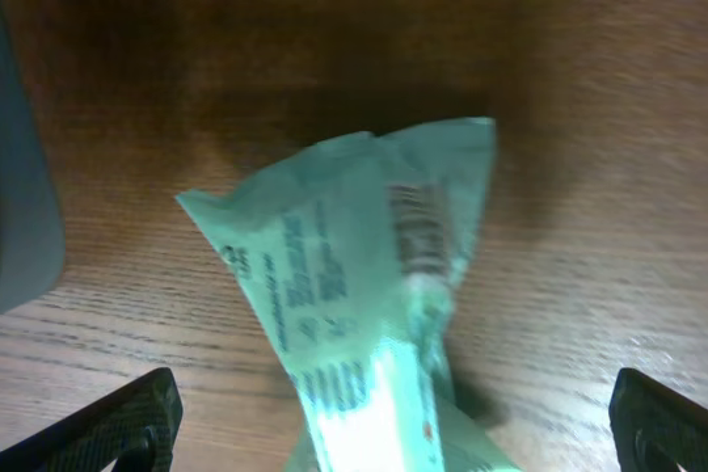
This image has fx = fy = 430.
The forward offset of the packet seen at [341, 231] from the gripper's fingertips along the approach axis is 0.02 m.
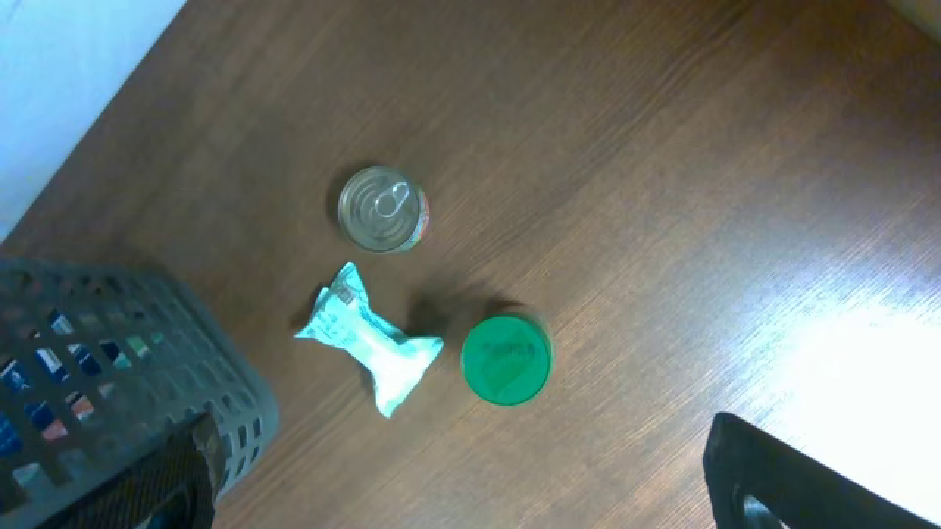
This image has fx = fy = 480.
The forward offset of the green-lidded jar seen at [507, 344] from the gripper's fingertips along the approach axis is 0.22 m.
